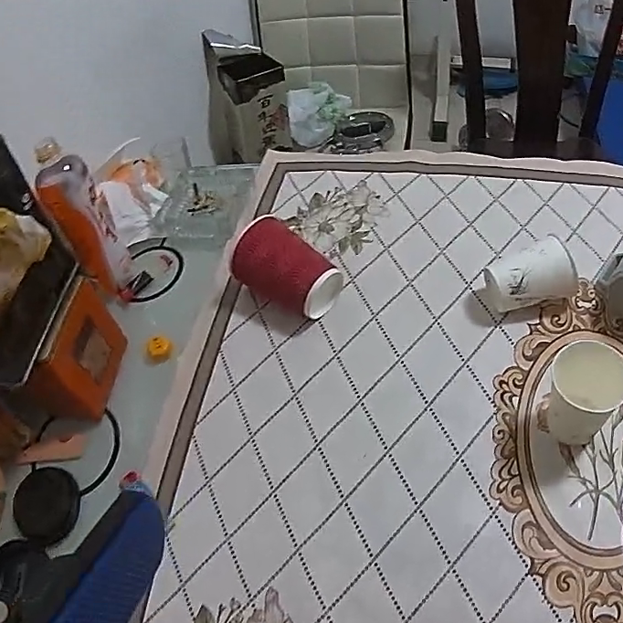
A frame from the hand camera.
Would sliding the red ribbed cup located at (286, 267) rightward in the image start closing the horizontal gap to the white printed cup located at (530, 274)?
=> yes
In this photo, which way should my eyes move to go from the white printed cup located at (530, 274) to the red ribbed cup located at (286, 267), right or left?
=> left
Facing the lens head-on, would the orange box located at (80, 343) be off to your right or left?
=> right
